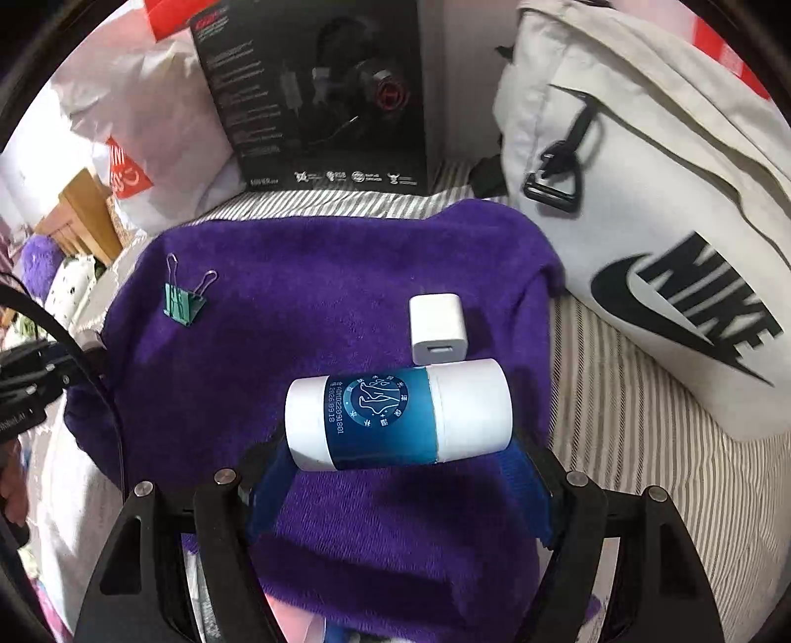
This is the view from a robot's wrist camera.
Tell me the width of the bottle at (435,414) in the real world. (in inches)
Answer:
About 1.3 inches.
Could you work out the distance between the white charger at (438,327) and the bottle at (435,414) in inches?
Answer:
About 2.4 inches.
